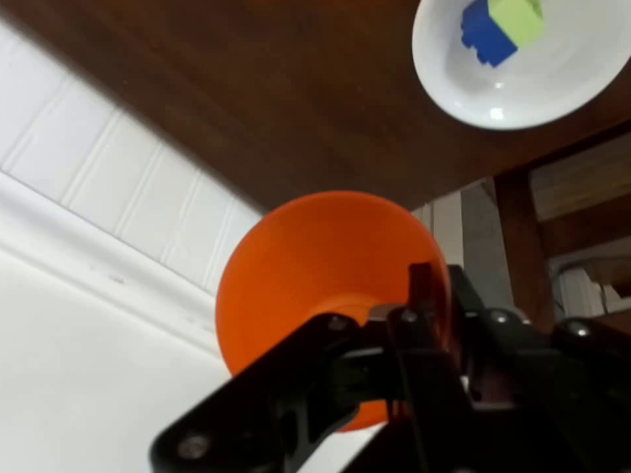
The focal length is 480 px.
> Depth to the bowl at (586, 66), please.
~30.4 cm.
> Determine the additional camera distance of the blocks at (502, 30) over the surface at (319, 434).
~18.6 cm.
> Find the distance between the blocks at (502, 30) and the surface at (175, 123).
~28.4 cm.
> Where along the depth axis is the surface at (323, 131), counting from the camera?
~42.0 cm.
